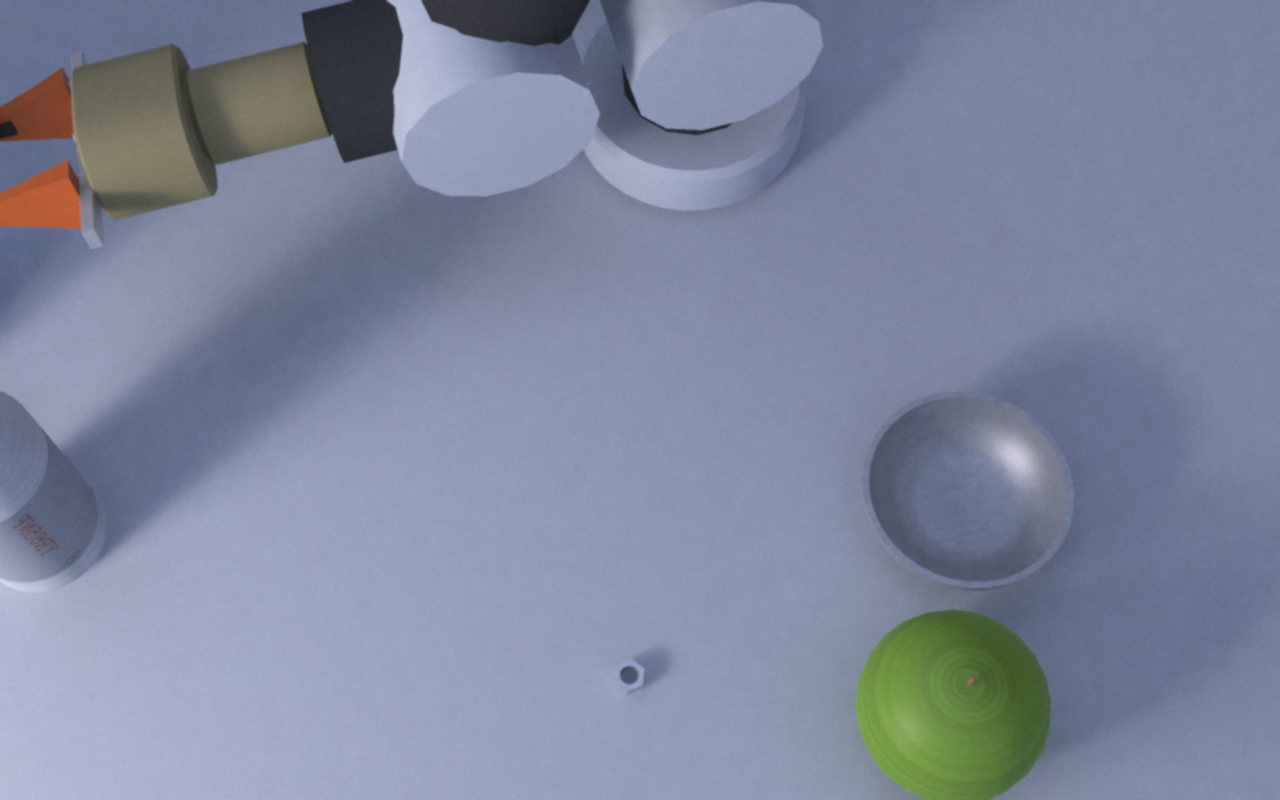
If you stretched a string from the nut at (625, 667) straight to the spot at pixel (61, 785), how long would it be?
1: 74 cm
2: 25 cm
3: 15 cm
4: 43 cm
2

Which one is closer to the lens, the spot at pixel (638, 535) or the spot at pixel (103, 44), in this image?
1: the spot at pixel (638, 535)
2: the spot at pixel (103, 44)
1

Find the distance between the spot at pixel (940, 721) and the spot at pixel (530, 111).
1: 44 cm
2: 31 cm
2

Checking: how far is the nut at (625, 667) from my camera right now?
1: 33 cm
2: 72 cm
2

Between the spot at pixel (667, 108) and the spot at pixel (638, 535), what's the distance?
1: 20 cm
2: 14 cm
1

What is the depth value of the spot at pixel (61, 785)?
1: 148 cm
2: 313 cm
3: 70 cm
3

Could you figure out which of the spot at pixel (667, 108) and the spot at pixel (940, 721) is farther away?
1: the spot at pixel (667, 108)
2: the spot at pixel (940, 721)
1

